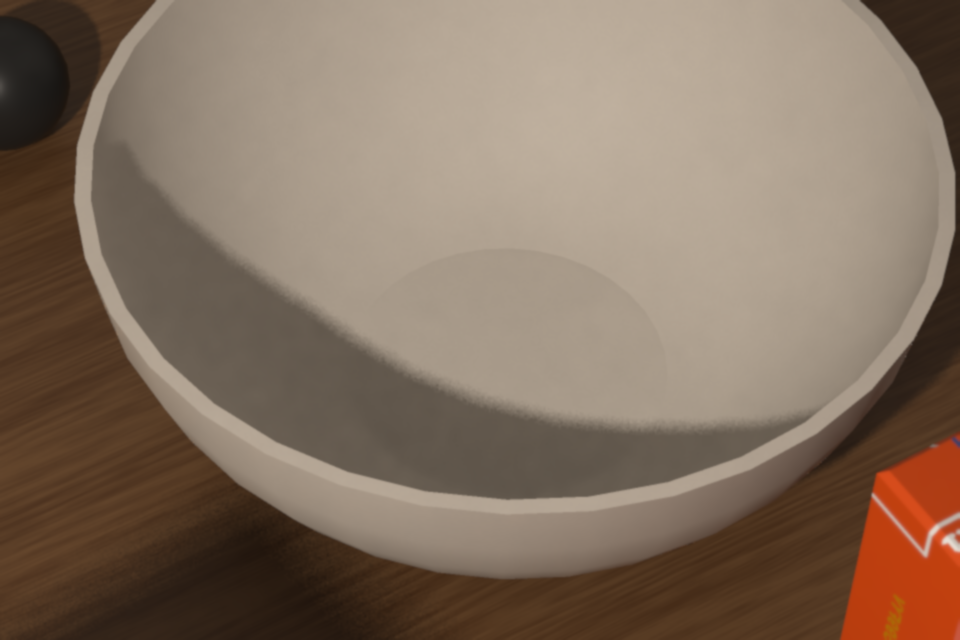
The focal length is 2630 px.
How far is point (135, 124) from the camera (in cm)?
51.3
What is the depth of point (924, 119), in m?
0.499
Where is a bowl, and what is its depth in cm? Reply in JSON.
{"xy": [515, 258], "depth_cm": 55.6}
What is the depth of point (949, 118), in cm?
59.1
